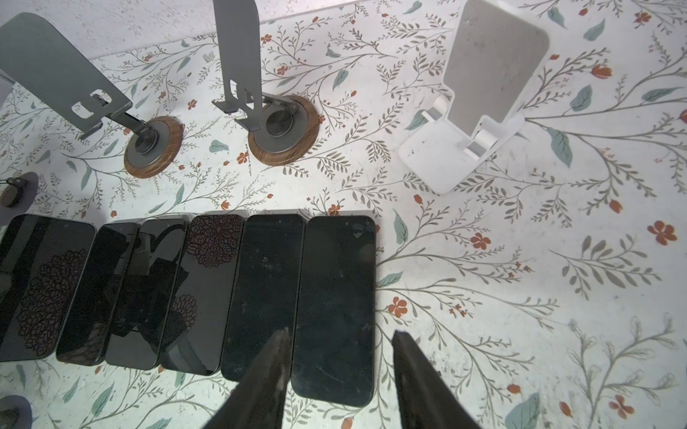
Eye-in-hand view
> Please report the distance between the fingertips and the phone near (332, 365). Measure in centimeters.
12.8 centimeters
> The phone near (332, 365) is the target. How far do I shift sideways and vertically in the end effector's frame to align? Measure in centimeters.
left: 0.5 centimeters; down: 11.2 centimeters
